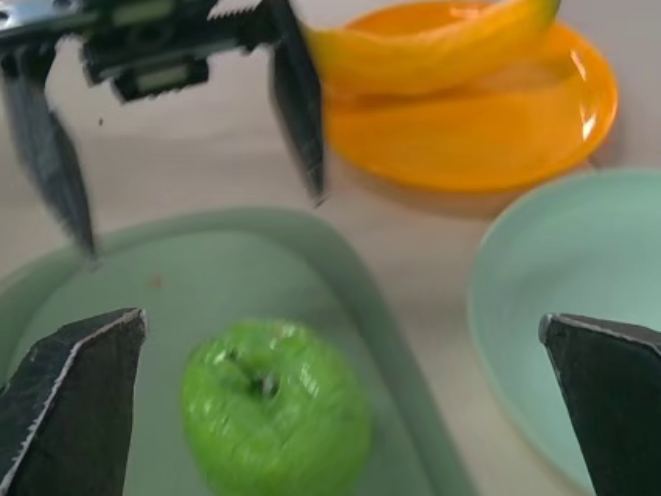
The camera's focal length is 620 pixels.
1. Which of the two, the point at (299, 442) or the point at (576, 249), is further from the camera?
the point at (576, 249)
2. Which of the two, the point at (478, 471) or the point at (280, 307), is further from the camera?
the point at (280, 307)
3. Which of the two, the point at (55, 476) or the point at (576, 238), is further from the camera?
the point at (576, 238)
4. Depth estimate for the point at (181, 48), please. (in centimeters)
22.1 centimeters
5. What's the straight distance from the point at (576, 238) over to the point at (478, 471)? (in centimeters)
13.9 centimeters
6. I want to know how far the point at (280, 307) is from the point at (181, 48). (in centimeters)
12.9 centimeters
